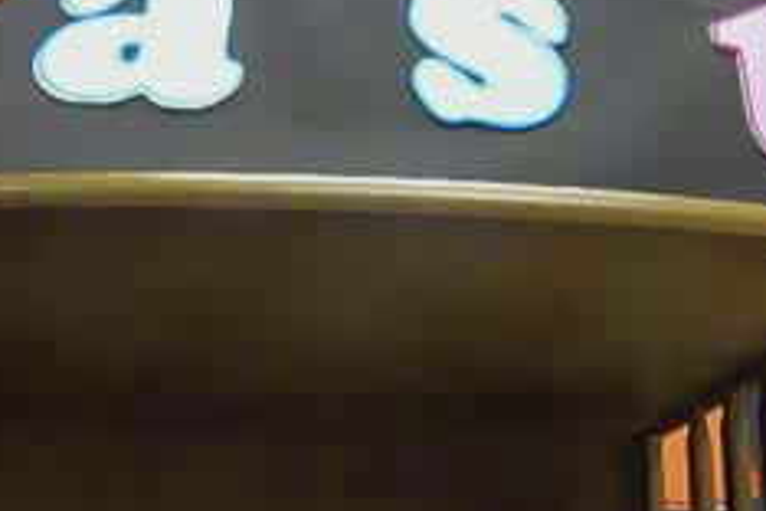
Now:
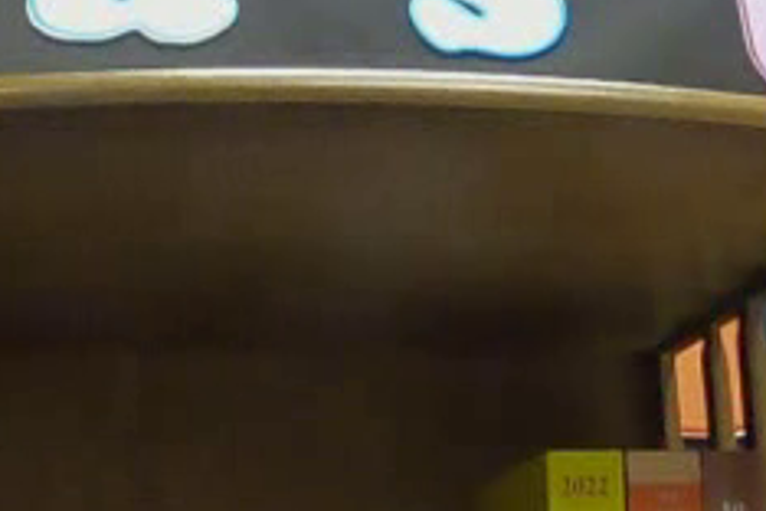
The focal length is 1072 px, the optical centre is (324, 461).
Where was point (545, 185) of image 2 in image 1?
[531, 282]
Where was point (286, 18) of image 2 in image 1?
[289, 83]
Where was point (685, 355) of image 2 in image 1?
[672, 438]
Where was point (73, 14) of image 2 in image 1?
[80, 76]
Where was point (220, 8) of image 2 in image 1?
[225, 73]
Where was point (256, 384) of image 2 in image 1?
[249, 459]
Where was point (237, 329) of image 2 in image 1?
[230, 406]
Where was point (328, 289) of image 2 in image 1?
[320, 372]
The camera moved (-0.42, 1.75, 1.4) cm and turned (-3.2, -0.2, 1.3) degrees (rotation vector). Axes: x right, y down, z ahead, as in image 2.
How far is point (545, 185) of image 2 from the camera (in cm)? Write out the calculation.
Match in image 1: (531, 282)
Lens distortion: too large to triangulate
Depth ≈ 42.5 cm
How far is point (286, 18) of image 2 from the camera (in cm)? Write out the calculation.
Match in image 1: (289, 83)
Lens distortion: too large to triangulate
Depth ≈ 133.6 cm
